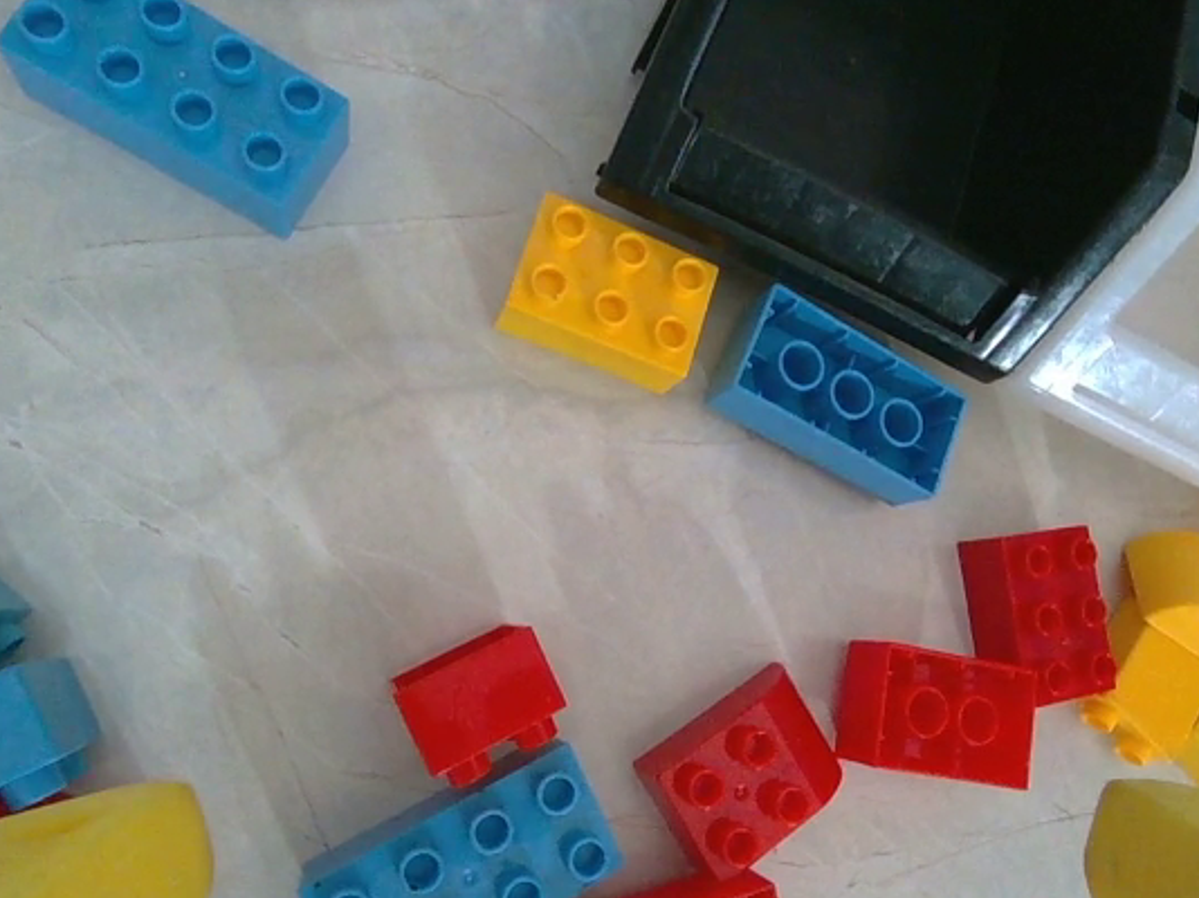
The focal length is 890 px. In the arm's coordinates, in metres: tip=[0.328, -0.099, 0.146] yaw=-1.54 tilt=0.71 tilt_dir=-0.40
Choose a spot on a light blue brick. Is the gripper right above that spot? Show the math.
Light blue brick: at (463, 874)
Going straight down, the gripper lands at: (487, 744)
Error right in the picture: about -0.002 m
Error up in the picture: about -0.029 m
Picture right, in the arm's axes = (cos(yaw), sin(yaw)) = (cos(-1.54), sin(-1.54)) = (0.031, -1.000)
Picture up, in the arm's axes = (-sin(yaw), cos(yaw)) = (1.000, 0.031)
Move = error right * picture right + error up * picture up = -0.002 * (0.031, -1.000) + (-0.029) * (1.000, 0.031) = (-0.029, 0.001) m
Target = tip + move = (0.328, -0.099) + (-0.029, 0.001) = (0.299, -0.098) m
Length of the move = sqrt((-0.029)^2 + 0.001^2) = 0.029 m
Lined up (within 0.02 m)? 0.029 >= 0.02, so no
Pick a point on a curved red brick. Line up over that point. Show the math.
Curved red brick: at (739, 766)
Going straight down, the gripper lands at: (487, 744)
Error right in the picture: about 0.063 m
Error up in the picture: about -0.009 m
Picture right, in the arm's axes = (cos(yaw), sin(yaw)) = (cos(-1.54), sin(-1.54)) = (0.031, -1.000)
Picture up, in the arm's axes = (-sin(yaw), cos(yaw)) = (1.000, 0.031)
Move = error right * picture right + error up * picture up = 0.063 * (0.031, -1.000) + (-0.009) * (1.000, 0.031) = (-0.007, -0.063) m
Target = tip + move = (0.328, -0.099) + (-0.007, -0.063) = (0.321, -0.162) m
Length of the move = sqrt((-0.007)^2 + (-0.063)^2) = 0.063 m
Lined up before the move (within 0.02 m)? 0.063 >= 0.02, so no
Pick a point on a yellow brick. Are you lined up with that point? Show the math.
Yellow brick: at (609, 290)
Going straight down, the gripper lands at: (487, 744)
Error right in the picture: about 0.027 m
Error up in the picture: about 0.104 m
Picture right, in the arm's axes = (cos(yaw), sin(yaw)) = (cos(-1.54), sin(-1.54)) = (0.031, -1.000)
Picture up, in the arm's axes = (-sin(yaw), cos(yaw)) = (1.000, 0.031)
Move = error right * picture right + error up * picture up = 0.027 * (0.031, -1.000) + 0.104 * (1.000, 0.031) = (0.105, -0.024) m
Target = tip + move = (0.328, -0.099) + (0.105, -0.024) = (0.433, -0.123) m
Length of the move = sqrt(0.105^2 + (-0.024)^2) = 0.108 m
Lined up (within 0.02 m)? 0.108 >= 0.02, so no
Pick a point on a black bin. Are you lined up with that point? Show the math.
Black bin: at (923, 111)
Going straight down, the gripper lands at: (487, 744)
Error right in the picture: about 0.136 m
Error up in the picture: about 0.186 m
Picture right, in the arm's axes = (cos(yaw), sin(yaw)) = (cos(-1.54), sin(-1.54)) = (0.031, -1.000)
Picture up, in the arm's axes = (-sin(yaw), cos(yaw)) = (1.000, 0.031)
Move = error right * picture right + error up * picture up = 0.136 * (0.031, -1.000) + 0.186 * (1.000, 0.031) = (0.190, -0.130) m
Target = tip + move = (0.328, -0.099) + (0.190, -0.130) = (0.518, -0.229) m
Length of the move = sqrt(0.190^2 + (-0.130)^2) = 0.230 m
Lined up (within 0.02 m)? 0.230 >= 0.02, so no
